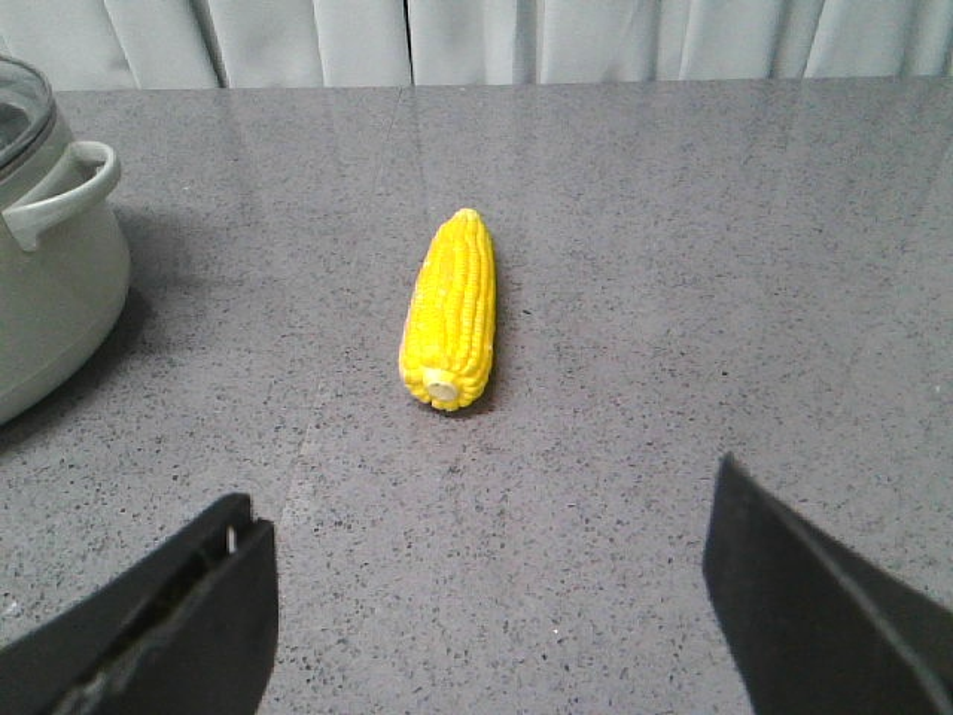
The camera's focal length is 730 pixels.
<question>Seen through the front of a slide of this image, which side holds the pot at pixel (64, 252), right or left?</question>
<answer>left</answer>
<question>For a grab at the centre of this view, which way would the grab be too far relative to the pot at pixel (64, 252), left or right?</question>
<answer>right</answer>
